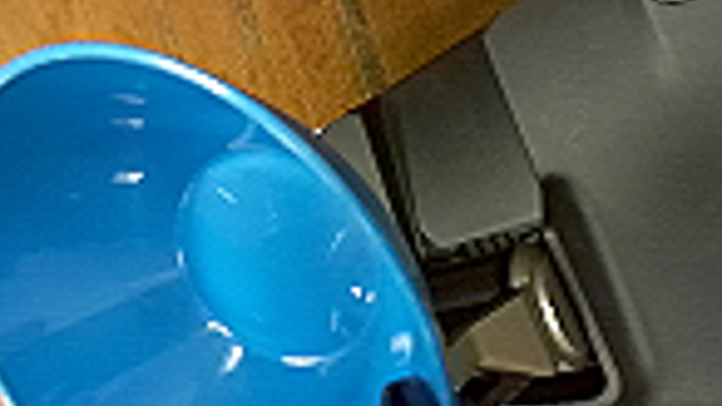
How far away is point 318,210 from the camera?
164mm

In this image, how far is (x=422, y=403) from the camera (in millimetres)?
103

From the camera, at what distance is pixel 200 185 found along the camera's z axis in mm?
179

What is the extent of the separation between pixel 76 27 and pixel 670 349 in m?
1.92

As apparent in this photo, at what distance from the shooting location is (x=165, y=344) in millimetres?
182

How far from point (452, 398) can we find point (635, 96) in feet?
1.33

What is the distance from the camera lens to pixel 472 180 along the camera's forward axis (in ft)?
1.79

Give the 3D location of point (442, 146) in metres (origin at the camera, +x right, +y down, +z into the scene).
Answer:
(0.104, -0.073, 0.574)

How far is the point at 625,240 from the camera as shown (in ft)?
1.38

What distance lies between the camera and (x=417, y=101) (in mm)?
597

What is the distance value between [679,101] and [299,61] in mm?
763

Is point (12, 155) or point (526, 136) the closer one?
point (12, 155)

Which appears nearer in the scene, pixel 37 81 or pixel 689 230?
pixel 37 81

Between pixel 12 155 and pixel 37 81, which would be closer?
pixel 37 81

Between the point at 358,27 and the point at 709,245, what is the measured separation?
0.69 meters

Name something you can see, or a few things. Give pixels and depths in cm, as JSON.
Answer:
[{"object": "blue bowl", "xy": [155, 269], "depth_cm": 18.6}]

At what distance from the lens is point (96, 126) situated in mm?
149

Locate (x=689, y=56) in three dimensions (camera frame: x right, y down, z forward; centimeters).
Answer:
(27.7, -12.3, 38.3)
